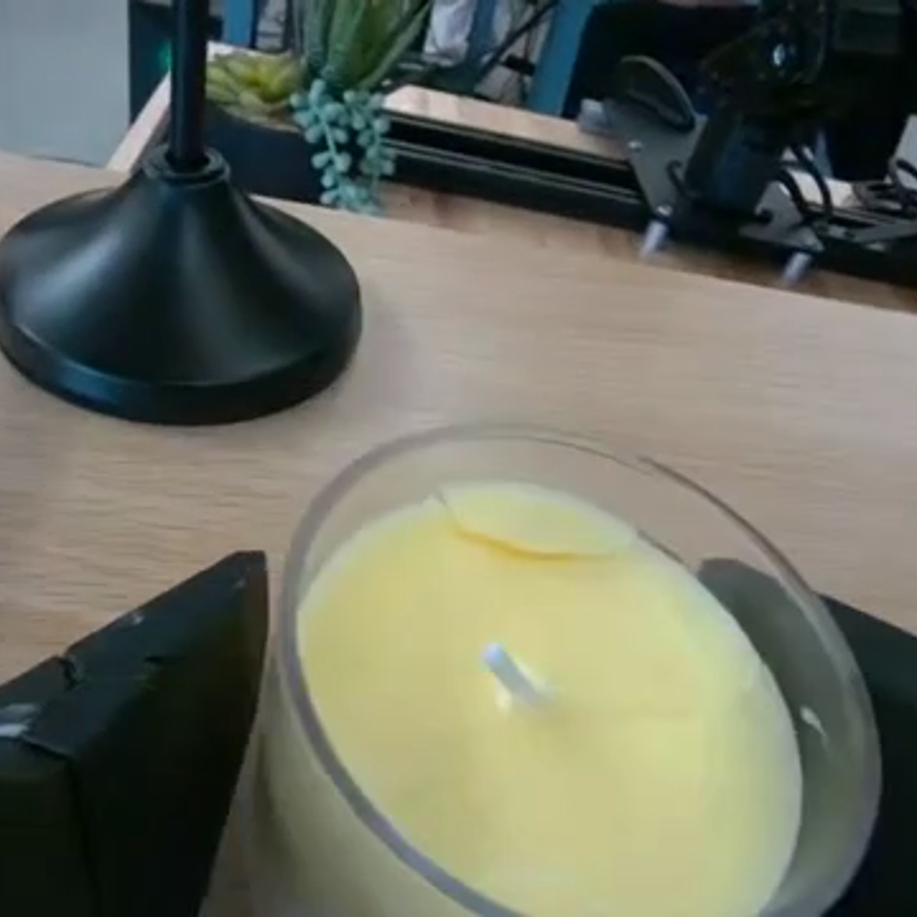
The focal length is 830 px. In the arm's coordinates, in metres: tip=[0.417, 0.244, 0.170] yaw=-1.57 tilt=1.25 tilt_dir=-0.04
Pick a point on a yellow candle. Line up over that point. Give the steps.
Yellow candle: at (546, 673)
Spot straight below the gripper: (493, 609)
Error right in the picture ≈ 0.000 m
Error up in the picture ≈ -0.025 m
Picture right, in the arm's axes = (cos(yaw), sin(yaw)) = (cos(-1.57), sin(-1.57)) = (0.001, -1.000)
Picture up, in the arm's axes = (-sin(yaw), cos(yaw)) = (1.000, 0.001)
Move = error right × picture right + error up × picture up = 0.000 × (0.001, -1.000) + (-0.025) × (1.000, 0.001) = (-0.025, 0.000) m
Target = tip + move = (0.417, 0.244) + (-0.025, 0.000) = (0.392, 0.244) m
Distance to move = √((-0.025)² + 0.000²) = 0.025 m
Lined up to begin with (within 0.02 m)? 0.025 ≥ 0.02, so no
